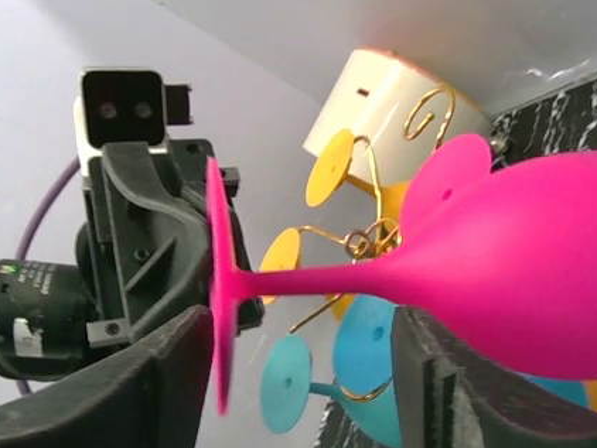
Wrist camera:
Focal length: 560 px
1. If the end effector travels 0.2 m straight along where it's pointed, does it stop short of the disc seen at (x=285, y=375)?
No.
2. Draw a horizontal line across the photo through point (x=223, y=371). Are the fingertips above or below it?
Above.
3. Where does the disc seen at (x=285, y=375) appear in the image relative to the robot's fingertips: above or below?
Below.
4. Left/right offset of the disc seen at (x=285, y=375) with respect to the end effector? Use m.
0.026 m to the left.
